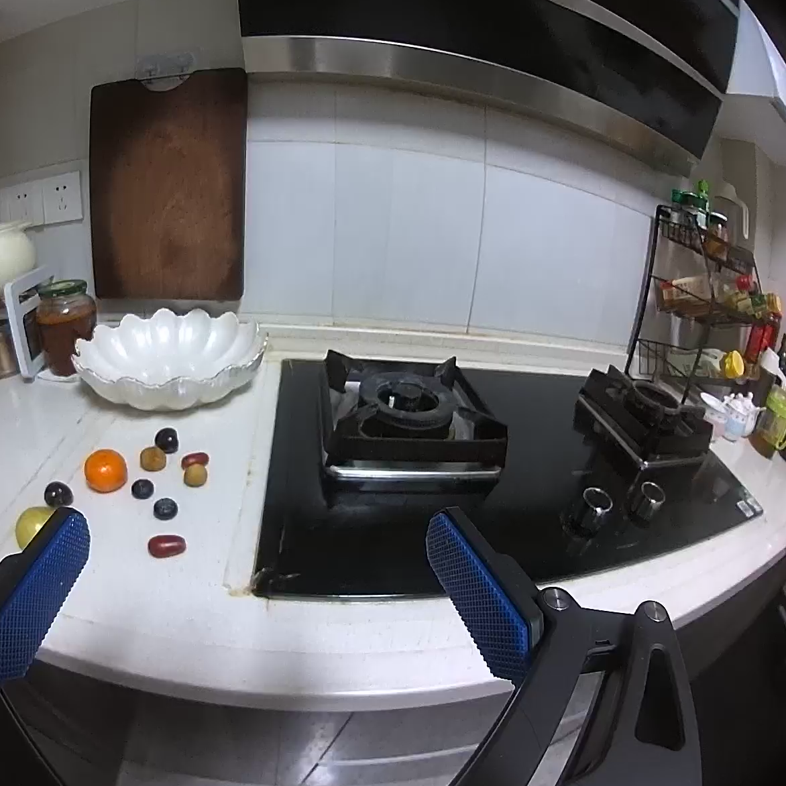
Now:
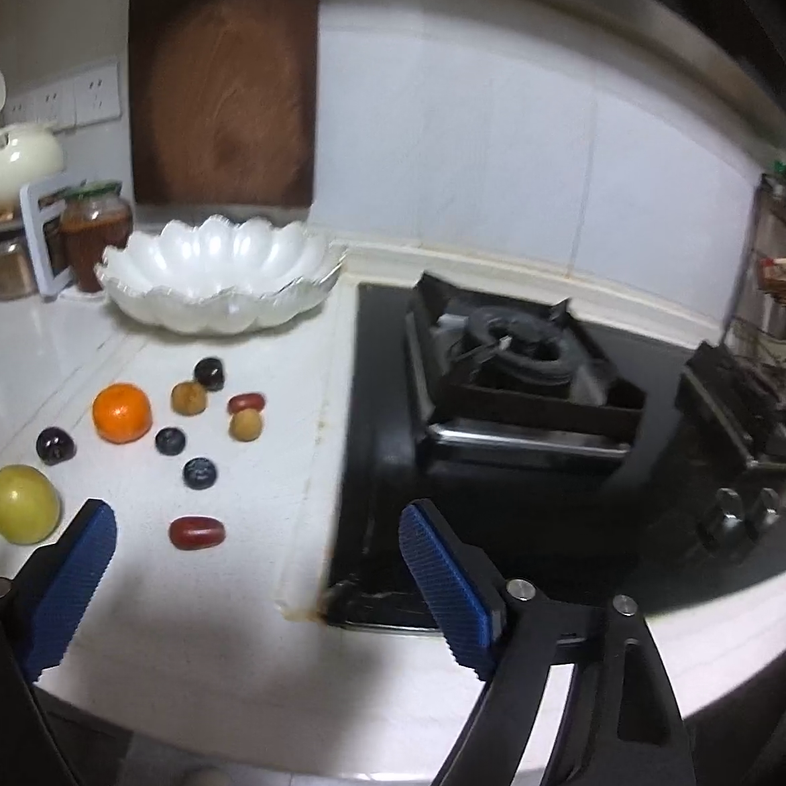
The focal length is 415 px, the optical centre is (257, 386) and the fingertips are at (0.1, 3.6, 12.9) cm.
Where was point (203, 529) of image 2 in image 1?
[171, 543]
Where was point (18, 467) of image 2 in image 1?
[39, 507]
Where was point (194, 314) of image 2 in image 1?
[153, 395]
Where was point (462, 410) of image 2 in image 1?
[353, 454]
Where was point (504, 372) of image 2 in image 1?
[387, 423]
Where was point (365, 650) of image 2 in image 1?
[285, 611]
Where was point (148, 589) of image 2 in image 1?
[135, 582]
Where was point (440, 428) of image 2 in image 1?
[338, 468]
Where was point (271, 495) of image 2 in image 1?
[216, 520]
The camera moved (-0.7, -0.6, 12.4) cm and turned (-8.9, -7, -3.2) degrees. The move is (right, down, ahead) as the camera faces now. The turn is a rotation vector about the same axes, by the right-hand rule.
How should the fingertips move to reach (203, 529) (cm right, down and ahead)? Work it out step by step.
Same point in image 1: (171, 543)
Lens distortion: too large to triangulate
Depth by eye: about 21.9 cm
Right of the camera: about -3.0 cm
Down from the camera: about 8.0 cm
From the fingertips = (right, down, depth) - fingertips = (-3.0, 8.0, 21.9) - (0.1, 3.6, 12.9) = (-3.1, 4.4, 9.0) cm
Is that point where the fingertips would close? no
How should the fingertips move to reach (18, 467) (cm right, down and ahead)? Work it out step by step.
Same point in image 1: (39, 507)
Lens distortion: too large to triangulate
Depth by eye: about 21.8 cm
Right of the camera: about -14.5 cm
Down from the camera: about 4.9 cm
From the fingertips = (right, down, depth) - fingertips = (-14.5, 4.9, 21.8) - (0.1, 3.6, 12.9) = (-14.6, 1.3, 8.9) cm
Is that point where the fingertips would close? no
